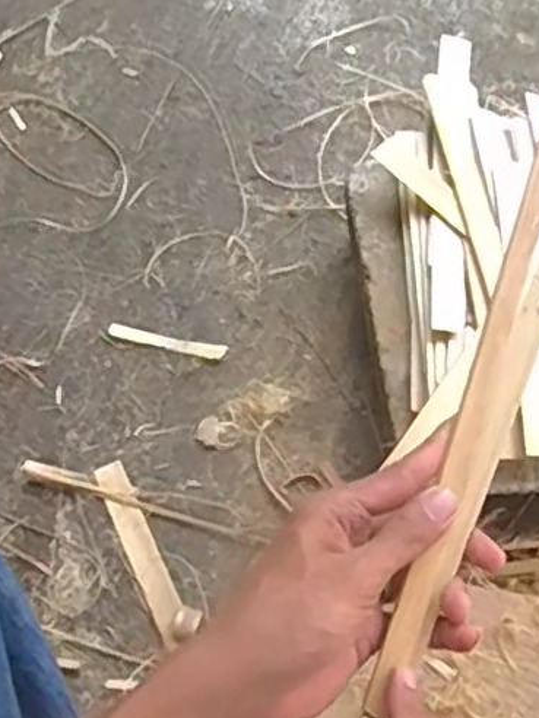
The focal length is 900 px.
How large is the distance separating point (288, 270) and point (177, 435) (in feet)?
0.57

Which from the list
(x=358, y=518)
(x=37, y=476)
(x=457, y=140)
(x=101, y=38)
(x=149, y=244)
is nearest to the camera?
(x=358, y=518)

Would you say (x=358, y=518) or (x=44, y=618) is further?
(x=44, y=618)

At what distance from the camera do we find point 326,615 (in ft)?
1.25

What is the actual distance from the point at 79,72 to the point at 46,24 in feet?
0.24

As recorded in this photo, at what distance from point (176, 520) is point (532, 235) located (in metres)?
0.38

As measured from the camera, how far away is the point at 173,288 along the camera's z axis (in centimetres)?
79.8

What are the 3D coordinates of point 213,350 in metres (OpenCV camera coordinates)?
(-0.046, -0.007, 0.764)

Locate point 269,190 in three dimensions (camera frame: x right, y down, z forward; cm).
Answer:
(0.0, -15.6, 82.4)

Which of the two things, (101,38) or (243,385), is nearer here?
(243,385)

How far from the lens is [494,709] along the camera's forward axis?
0.58 meters

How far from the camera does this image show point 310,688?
0.39 meters

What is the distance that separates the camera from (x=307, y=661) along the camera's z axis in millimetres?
379

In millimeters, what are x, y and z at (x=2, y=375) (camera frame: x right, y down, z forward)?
(-224, 13, 777)

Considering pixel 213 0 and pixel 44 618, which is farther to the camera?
pixel 213 0

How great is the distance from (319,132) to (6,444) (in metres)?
0.40

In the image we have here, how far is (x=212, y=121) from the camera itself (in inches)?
33.98

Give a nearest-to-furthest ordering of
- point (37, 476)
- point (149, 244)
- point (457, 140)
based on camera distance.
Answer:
point (457, 140), point (37, 476), point (149, 244)

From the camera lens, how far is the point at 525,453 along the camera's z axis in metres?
0.59

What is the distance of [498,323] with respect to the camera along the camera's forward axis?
1.488 feet

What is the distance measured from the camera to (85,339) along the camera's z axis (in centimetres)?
78.6

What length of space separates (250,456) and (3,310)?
0.851 ft

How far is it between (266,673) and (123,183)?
0.57m
